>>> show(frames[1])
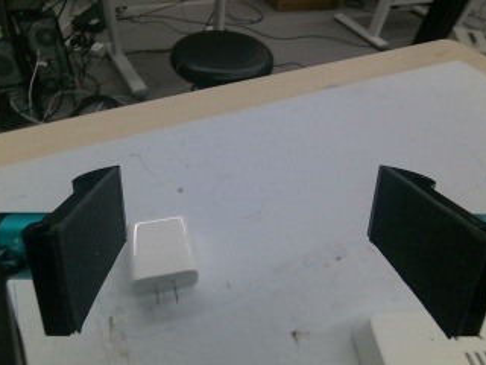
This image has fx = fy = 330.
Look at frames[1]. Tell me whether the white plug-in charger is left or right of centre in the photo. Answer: Left.
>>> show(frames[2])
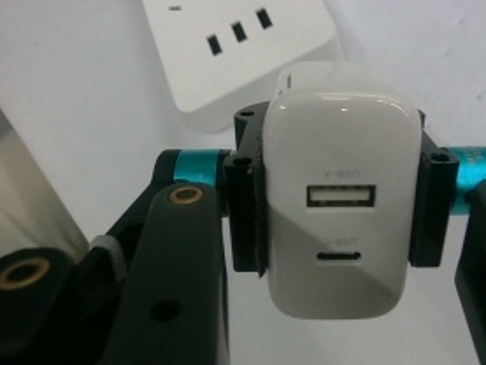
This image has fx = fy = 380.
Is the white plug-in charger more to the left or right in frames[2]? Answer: Right.
